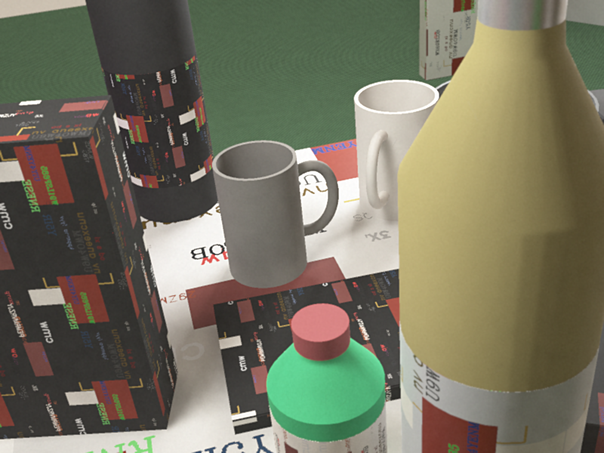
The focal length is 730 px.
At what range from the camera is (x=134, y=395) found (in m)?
0.482

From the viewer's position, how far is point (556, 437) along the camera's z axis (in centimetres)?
31.8

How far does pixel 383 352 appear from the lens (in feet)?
1.729

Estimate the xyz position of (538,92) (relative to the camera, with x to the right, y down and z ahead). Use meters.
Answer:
(0.081, -0.046, 0.251)

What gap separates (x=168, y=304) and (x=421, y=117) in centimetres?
27.2

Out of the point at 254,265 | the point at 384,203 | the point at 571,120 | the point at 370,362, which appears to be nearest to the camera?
the point at 571,120

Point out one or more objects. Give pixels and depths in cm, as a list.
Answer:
- mug (387, 138): 65.1 cm
- bottle (327, 389): 37.4 cm

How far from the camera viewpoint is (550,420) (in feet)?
1.016

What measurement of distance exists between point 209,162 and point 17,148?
0.347 m

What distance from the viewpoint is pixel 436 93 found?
0.664 m

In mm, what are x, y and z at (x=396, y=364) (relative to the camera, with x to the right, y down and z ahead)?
(67, 97, 516)

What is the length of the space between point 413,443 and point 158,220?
0.439 m

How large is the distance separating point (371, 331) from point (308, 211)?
204 mm

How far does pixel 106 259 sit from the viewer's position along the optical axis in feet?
1.386

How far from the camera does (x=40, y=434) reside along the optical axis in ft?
1.648

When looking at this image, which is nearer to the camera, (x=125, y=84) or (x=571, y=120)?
(x=571, y=120)

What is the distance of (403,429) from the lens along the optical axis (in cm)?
36.6

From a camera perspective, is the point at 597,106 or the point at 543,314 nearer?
the point at 543,314
